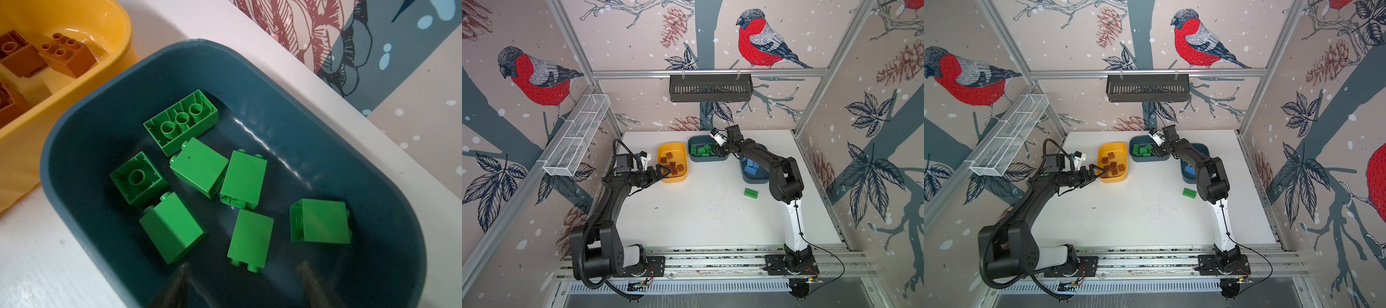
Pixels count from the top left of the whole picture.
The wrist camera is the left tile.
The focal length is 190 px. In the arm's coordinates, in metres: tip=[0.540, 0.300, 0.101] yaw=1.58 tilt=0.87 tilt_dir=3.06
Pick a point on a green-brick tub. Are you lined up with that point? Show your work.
Green-brick tub: pixel (343, 164)
Spot straight below the gripper: (236, 265)
Gap right in the picture ≈ 0.084 m
Gap up in the picture ≈ 0.070 m
Picture right, in the arm's axes = (cos(yaw), sin(yaw)) = (cos(1.58), sin(1.58)) = (-0.009, 1.000)
Picture up, in the arm's axes = (-sin(yaw), cos(yaw)) = (-1.000, -0.009)
Move = gap right × picture right + gap up × picture up = 0.084 × (-0.009, 1.000) + 0.070 × (-1.000, -0.009) = (-0.071, 0.083) m
Goal = tip + move = (0.540, 0.300) + (-0.071, 0.083) = (0.469, 0.383) m
Distance to move = √((-0.071)² + 0.083²) = 0.109 m
Lined up (within 0.02 m)? 0.109 ≥ 0.02, so no
